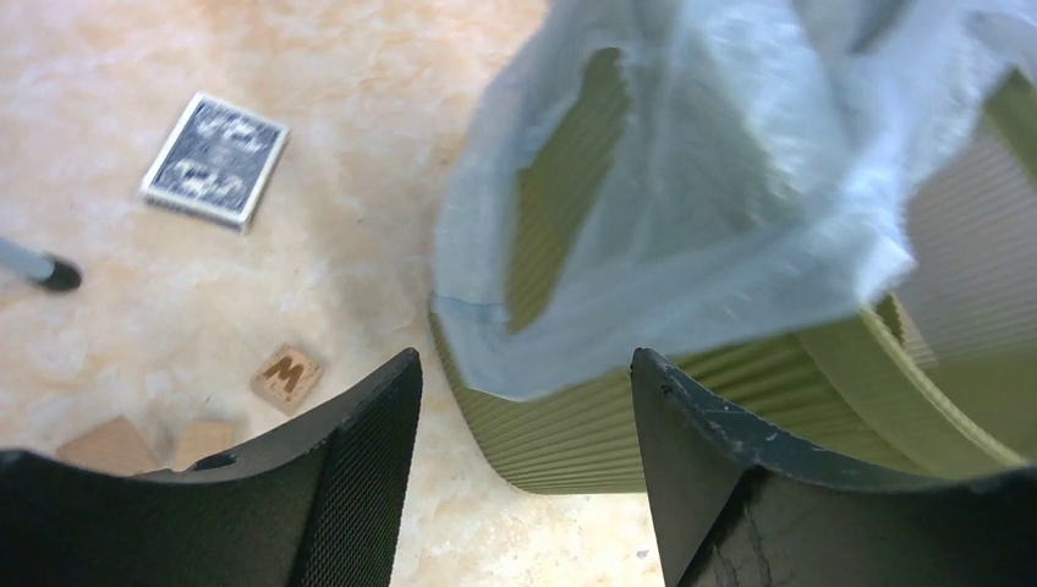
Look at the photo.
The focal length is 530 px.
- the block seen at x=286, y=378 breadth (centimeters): 3.0
